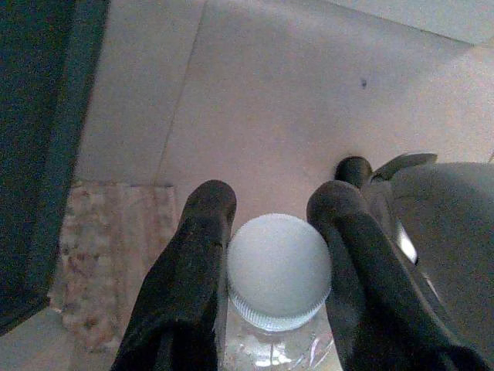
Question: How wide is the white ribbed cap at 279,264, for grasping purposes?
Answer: Somewhere near 2.4 cm.

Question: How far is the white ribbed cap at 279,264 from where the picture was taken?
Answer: That's 7.9 cm.

